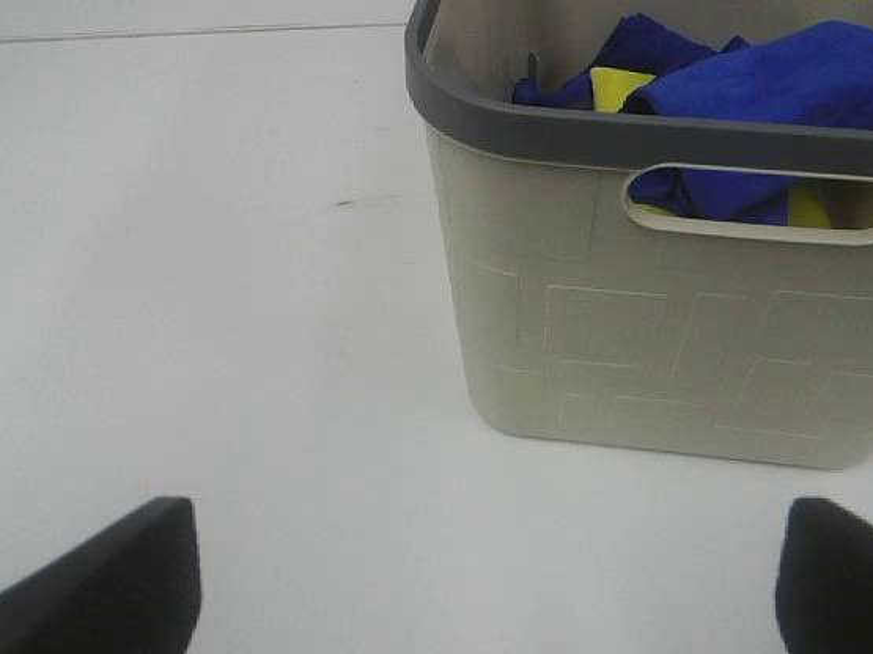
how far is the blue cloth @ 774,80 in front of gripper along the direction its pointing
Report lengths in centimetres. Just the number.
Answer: 32.9
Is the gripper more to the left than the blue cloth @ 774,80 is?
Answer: Yes
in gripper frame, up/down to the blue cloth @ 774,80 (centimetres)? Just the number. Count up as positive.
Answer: +5.6
